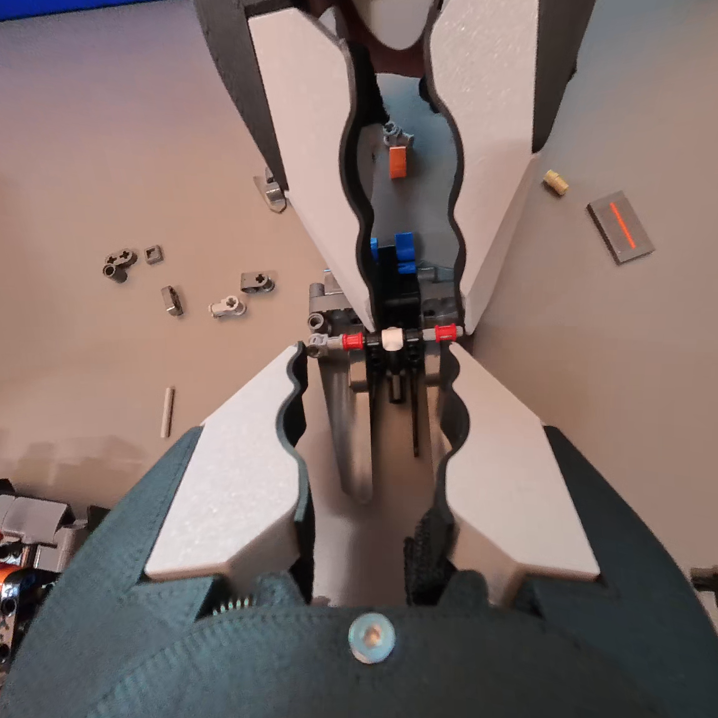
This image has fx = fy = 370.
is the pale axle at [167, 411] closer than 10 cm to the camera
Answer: No
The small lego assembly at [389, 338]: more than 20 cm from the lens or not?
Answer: No
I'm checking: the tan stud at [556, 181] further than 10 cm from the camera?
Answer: Yes
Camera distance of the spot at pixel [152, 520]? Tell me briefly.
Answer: The camera is 6.9 cm from the spot at pixel [152, 520].
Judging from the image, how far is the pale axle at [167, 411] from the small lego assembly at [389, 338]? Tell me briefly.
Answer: approx 11.3 cm
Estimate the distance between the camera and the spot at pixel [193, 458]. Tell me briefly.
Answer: The spot at pixel [193, 458] sits about 8.2 cm away.
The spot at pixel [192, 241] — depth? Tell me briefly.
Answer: 20.1 cm.
